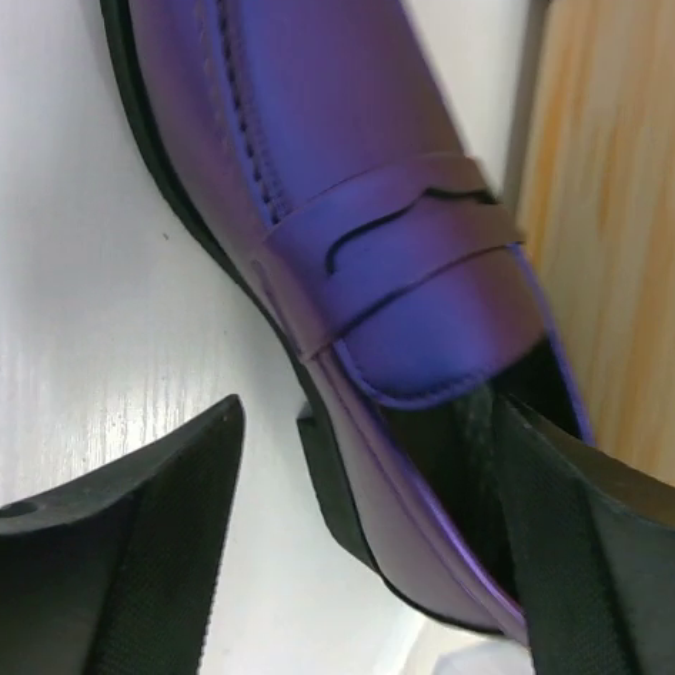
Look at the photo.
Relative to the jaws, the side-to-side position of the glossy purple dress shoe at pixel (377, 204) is 4 mm to the right.
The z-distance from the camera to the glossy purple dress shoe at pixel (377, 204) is 131 mm.
